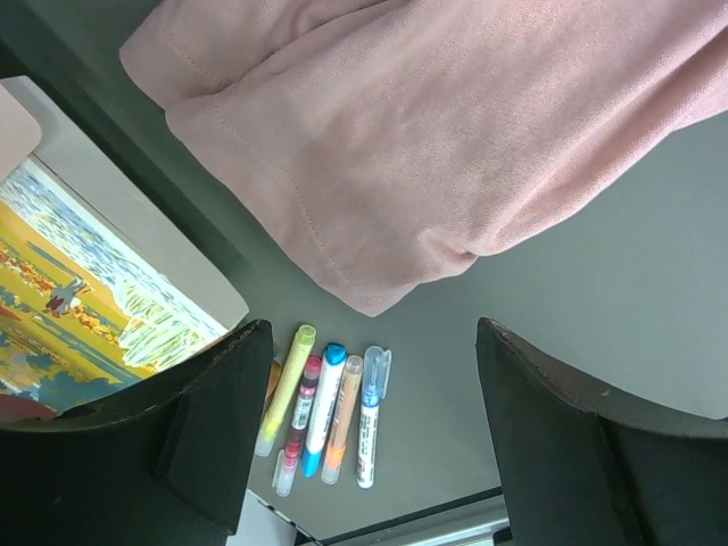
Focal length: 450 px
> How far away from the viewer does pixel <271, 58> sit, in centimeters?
16.2 centimeters
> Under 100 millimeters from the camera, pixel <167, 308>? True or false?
False
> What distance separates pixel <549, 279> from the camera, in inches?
8.8 inches
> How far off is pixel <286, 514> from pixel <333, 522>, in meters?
0.040 meters
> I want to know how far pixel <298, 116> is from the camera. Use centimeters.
16.3 centimeters
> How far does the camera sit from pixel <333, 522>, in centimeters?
37.0 centimeters
